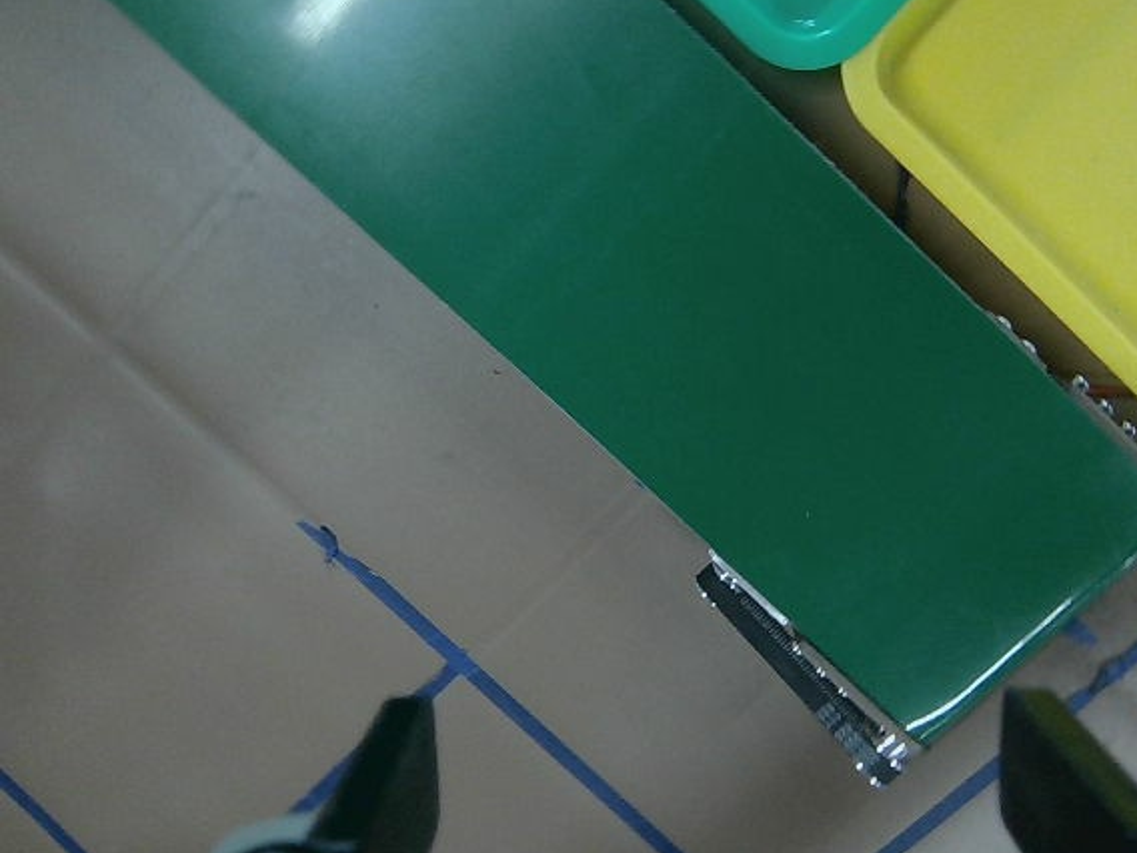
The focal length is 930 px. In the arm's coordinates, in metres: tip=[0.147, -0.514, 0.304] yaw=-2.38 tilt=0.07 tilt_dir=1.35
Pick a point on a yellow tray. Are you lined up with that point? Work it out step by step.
Yellow tray: pixel (1077, 83)
Going straight down, the gripper lands at: (705, 446)
Offset right in the image ≈ 0.170 m
Offset up in the image ≈ 0.155 m
Image right, in the arm's axes = (cos(yaw), sin(yaw)) = (cos(-2.38), sin(-2.38)) = (-0.724, -0.690)
Image up, in the arm's axes = (-sin(yaw), cos(yaw)) = (0.690, -0.724)
Move = offset right · image right + offset up · image up = 0.170 · (-0.724, -0.690) + 0.155 · (0.690, -0.724) = (-0.016, -0.230) m
Goal = tip + move = (0.147, -0.514) + (-0.016, -0.230) = (0.131, -0.744) m
Length of the move = √((-0.016)² + (-0.230)²) = 0.231 m
Lined up (within 0.02 m)? 0.231 ≥ 0.02, so no
